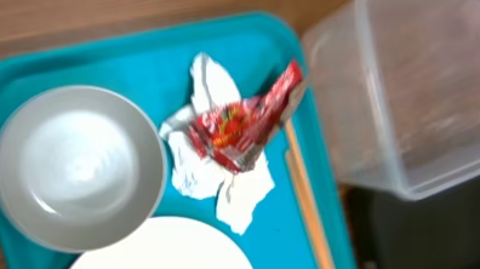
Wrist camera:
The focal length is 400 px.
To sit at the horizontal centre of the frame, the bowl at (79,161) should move right.
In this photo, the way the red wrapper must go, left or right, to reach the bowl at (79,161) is left.
